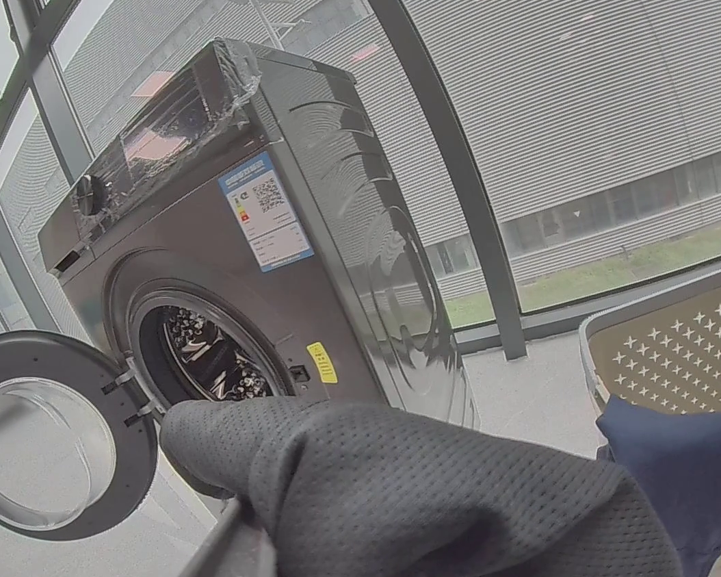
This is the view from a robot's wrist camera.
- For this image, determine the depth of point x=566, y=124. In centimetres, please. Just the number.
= 87.1
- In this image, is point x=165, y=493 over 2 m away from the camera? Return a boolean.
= False
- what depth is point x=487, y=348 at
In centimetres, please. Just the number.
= 111.4
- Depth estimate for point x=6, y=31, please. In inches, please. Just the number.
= 42.0
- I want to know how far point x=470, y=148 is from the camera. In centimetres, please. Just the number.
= 96.9
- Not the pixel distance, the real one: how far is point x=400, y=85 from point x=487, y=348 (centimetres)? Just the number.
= 81.8
